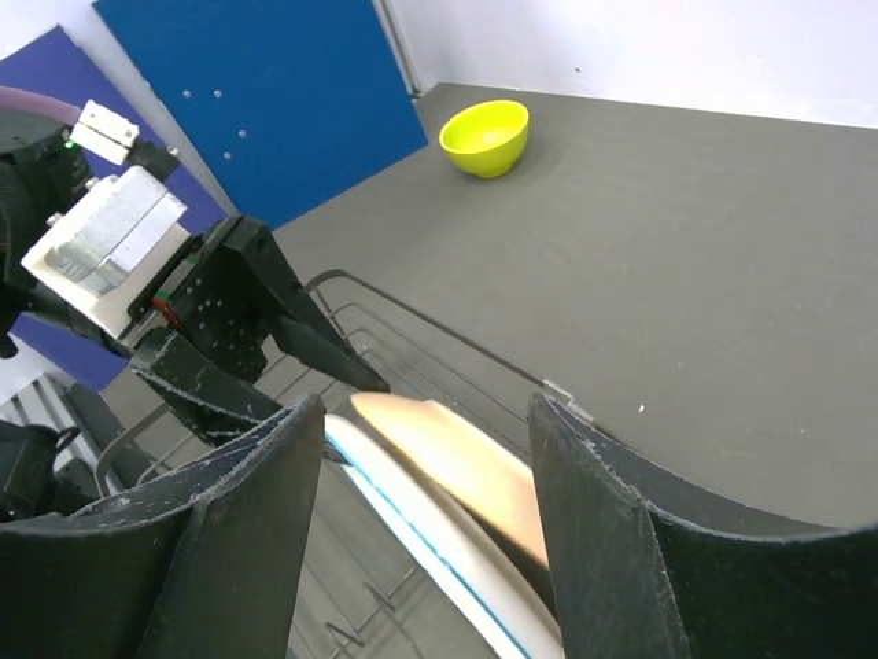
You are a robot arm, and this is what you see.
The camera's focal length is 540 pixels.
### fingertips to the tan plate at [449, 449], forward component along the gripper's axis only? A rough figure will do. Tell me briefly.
Approximately 3 cm.

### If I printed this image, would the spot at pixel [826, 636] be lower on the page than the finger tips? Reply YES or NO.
YES.

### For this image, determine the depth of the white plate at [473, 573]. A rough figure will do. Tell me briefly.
19 cm from the camera.

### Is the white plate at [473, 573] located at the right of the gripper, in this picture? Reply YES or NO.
YES.

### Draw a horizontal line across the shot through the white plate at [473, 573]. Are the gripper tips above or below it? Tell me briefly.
The gripper tips appear above the white plate at [473, 573] in the shot.

